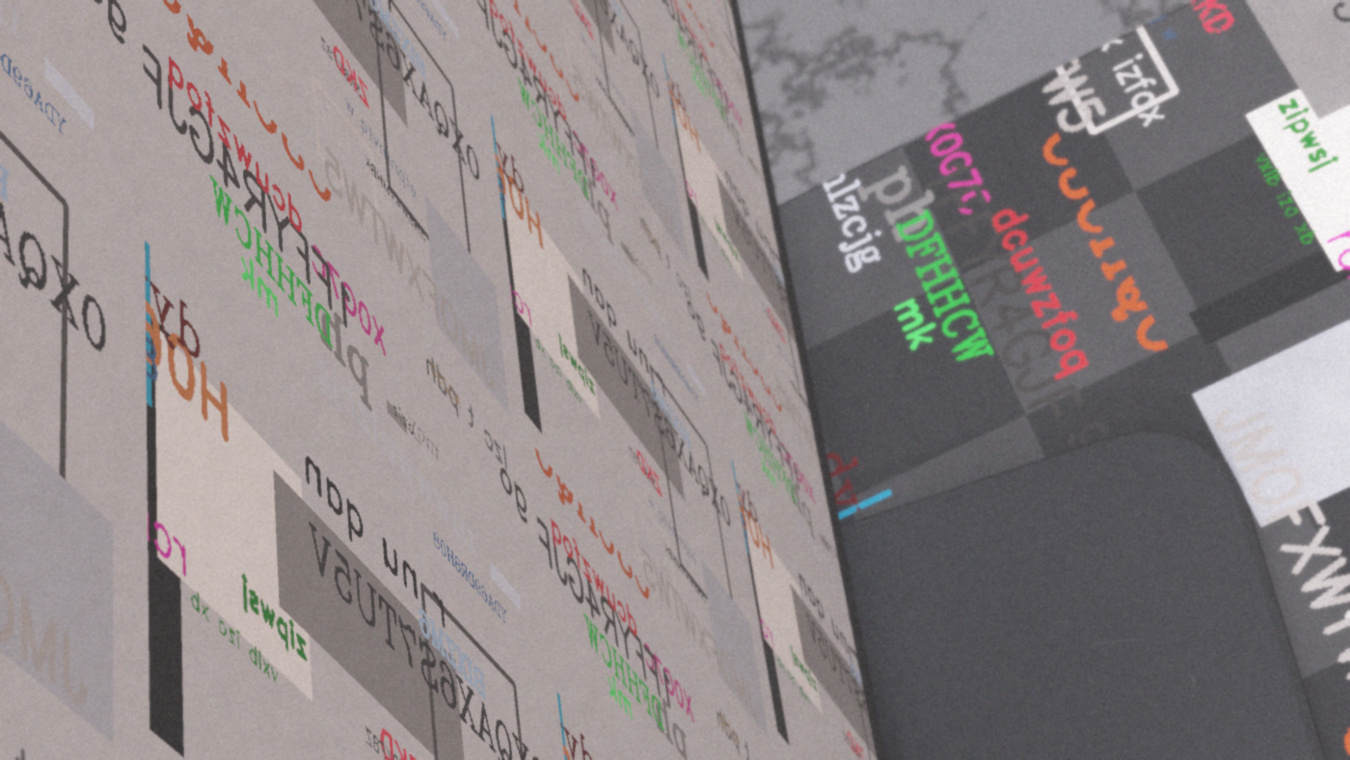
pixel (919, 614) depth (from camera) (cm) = 65.7
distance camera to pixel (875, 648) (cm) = 65.7
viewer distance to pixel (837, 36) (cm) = 206.1
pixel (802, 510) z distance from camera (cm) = 56.5
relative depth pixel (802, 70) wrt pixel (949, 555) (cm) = 139.2
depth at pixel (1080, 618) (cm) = 64.0
